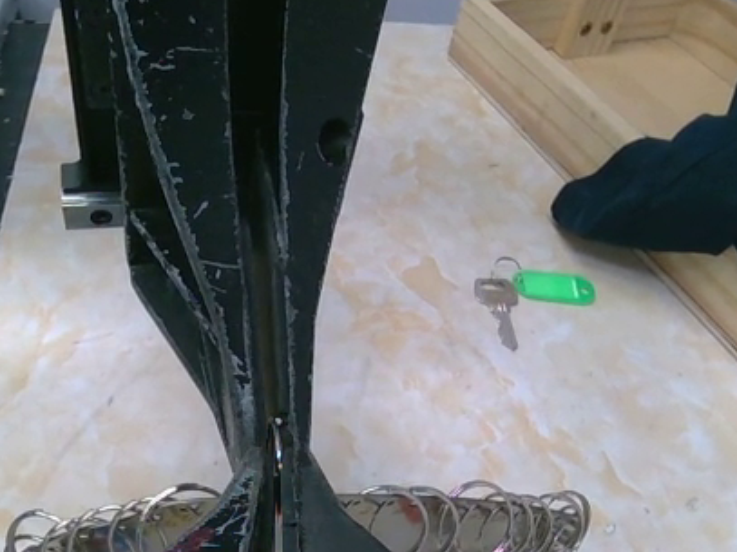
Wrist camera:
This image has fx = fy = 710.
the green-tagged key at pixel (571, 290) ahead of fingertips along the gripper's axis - 0.22 m.
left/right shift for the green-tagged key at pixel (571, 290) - Right 0.16 m.
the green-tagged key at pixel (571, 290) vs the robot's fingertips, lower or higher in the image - Higher.
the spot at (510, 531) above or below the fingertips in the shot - Below.
